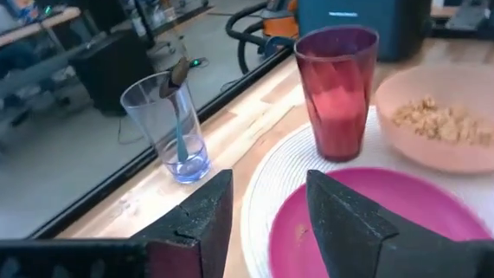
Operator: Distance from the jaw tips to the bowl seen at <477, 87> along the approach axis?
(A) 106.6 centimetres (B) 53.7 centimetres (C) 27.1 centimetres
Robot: (C)
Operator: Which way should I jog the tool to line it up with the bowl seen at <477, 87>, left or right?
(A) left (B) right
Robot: (B)
